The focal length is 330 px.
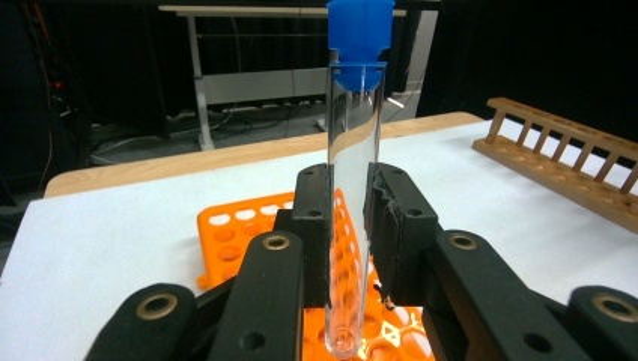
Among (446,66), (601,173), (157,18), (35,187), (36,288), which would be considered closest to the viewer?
(36,288)

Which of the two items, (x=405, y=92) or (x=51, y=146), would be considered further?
(x=405, y=92)

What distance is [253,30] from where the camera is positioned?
190.6 centimetres

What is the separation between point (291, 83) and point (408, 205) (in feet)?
6.099

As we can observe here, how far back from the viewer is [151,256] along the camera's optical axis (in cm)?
30.3

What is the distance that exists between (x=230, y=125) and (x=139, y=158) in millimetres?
585

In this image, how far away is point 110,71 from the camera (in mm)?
1554

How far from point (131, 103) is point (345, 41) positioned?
1.823m

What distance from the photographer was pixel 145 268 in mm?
292

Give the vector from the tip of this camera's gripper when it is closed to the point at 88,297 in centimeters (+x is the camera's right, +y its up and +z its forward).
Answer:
(-19.7, -8.6, 14.9)

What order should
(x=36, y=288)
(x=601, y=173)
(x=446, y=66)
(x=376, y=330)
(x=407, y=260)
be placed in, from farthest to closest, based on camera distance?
(x=446, y=66), (x=601, y=173), (x=36, y=288), (x=376, y=330), (x=407, y=260)

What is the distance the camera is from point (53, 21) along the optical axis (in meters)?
1.506

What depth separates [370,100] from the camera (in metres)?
0.074

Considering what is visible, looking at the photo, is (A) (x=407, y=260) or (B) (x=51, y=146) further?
(B) (x=51, y=146)

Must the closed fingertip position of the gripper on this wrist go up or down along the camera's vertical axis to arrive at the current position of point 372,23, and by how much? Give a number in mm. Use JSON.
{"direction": "up", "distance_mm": 40}

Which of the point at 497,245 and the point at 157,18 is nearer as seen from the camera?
the point at 497,245

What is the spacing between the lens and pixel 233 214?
289 millimetres

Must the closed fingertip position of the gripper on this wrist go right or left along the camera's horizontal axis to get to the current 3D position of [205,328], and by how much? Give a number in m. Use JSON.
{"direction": "left", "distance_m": 0.032}

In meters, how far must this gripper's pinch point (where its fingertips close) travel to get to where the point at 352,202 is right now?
0.028

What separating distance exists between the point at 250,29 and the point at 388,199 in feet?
6.732

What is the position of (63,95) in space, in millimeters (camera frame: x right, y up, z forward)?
(-1280, 431, 1625)

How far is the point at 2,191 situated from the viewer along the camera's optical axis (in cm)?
111.0

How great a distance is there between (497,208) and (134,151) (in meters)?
1.821

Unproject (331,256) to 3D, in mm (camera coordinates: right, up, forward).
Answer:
(4, -21, 91)

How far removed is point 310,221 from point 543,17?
1.343 m

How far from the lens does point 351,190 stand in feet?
0.277

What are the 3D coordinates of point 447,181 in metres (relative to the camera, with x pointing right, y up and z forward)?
(0.179, 0.000, 0.454)
